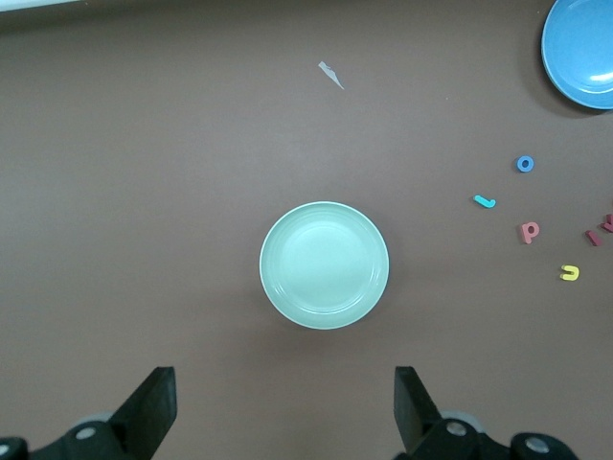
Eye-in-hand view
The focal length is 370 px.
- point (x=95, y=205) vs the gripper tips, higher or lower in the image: higher
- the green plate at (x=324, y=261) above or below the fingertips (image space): above
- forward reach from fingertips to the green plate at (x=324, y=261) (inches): 16.7
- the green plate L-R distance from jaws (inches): 1.3 right
